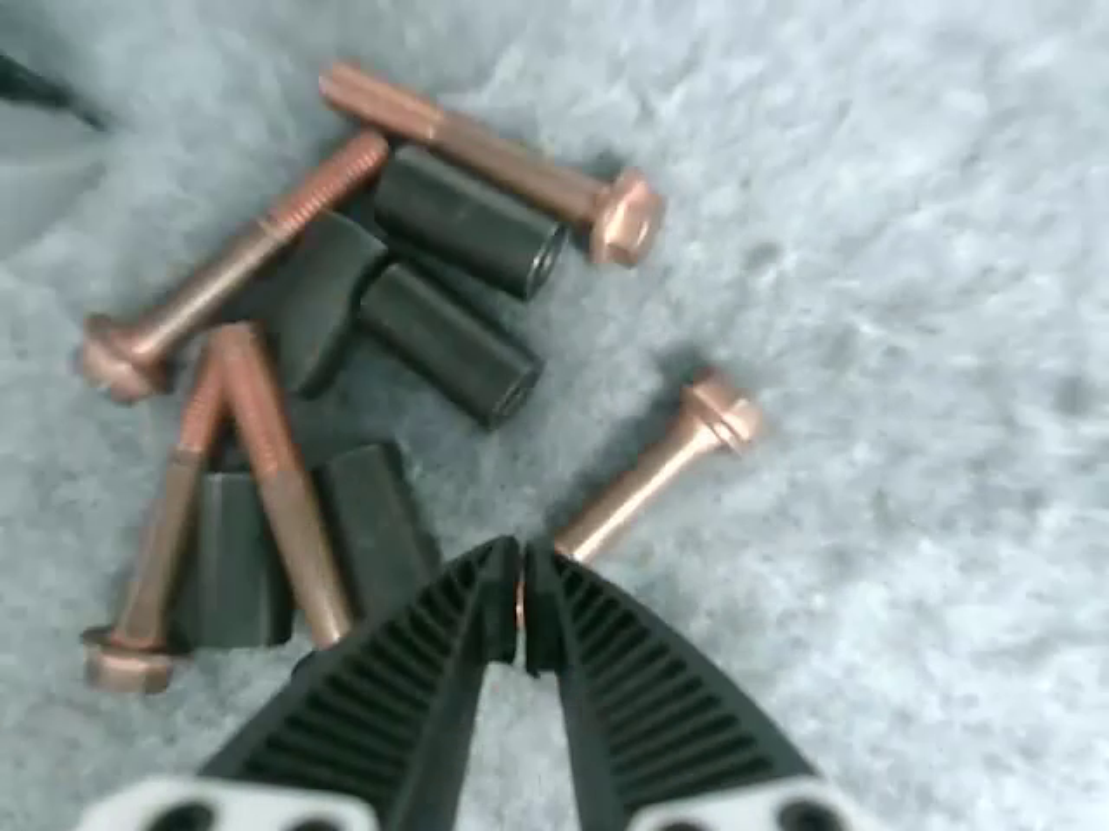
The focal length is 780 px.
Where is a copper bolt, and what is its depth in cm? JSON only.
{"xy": [621, 212], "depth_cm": 15.0}
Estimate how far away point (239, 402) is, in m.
0.152
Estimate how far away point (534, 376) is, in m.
0.153
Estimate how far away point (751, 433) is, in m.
0.151
